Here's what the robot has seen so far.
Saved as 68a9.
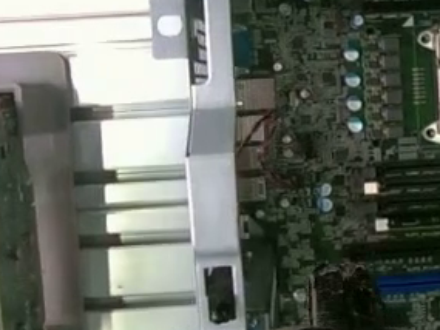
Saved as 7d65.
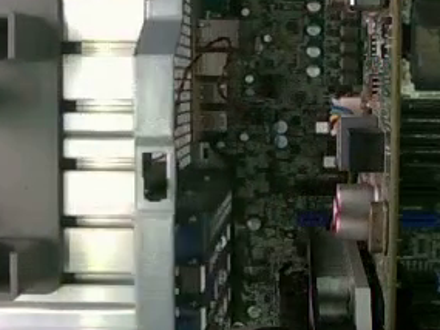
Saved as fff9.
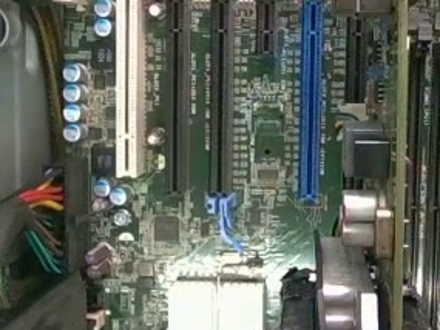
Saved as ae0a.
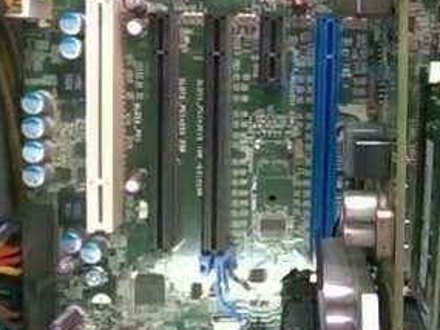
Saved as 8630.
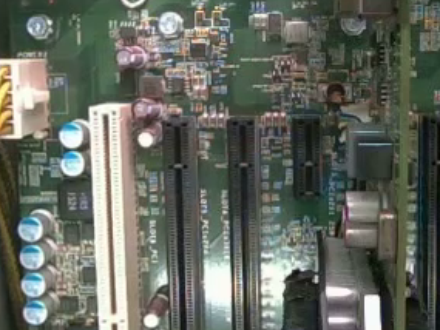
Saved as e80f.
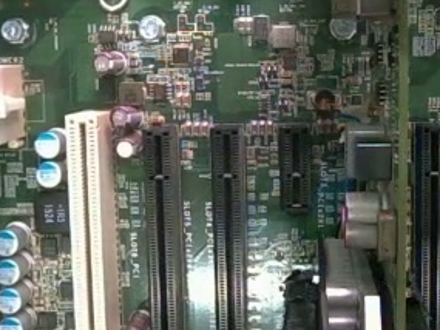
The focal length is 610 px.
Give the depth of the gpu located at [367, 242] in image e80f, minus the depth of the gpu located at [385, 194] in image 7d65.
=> 2.0 cm
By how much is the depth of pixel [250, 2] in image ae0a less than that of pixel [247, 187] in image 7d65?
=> 17.8 cm
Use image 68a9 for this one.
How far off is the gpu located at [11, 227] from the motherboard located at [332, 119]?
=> Approximately 18.4 cm
